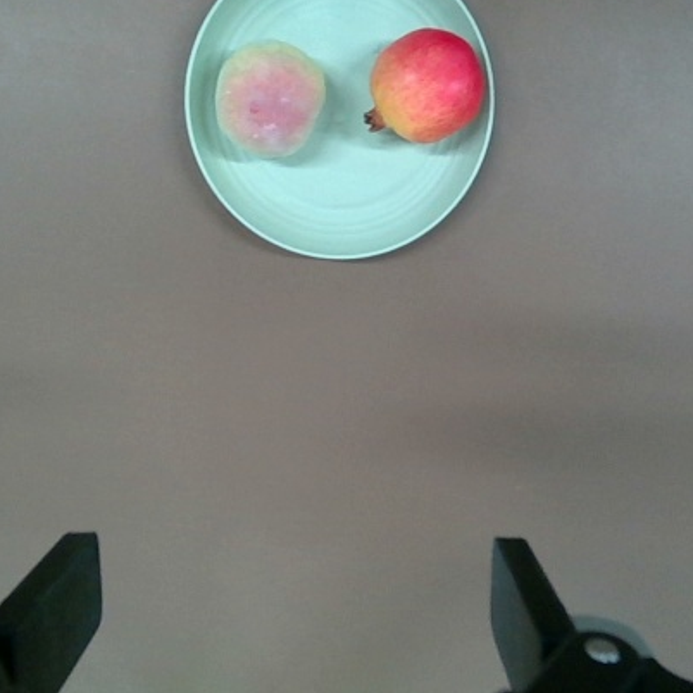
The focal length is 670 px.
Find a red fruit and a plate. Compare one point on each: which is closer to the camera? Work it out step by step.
Red fruit: pixel (428, 74), depth: about 43.9 cm
Plate: pixel (359, 193), depth: about 52.3 cm
Compare the depths: 43.9 < 52.3
Closer: red fruit
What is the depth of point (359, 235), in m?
0.525
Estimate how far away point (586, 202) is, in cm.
53.2
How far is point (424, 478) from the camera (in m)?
0.583
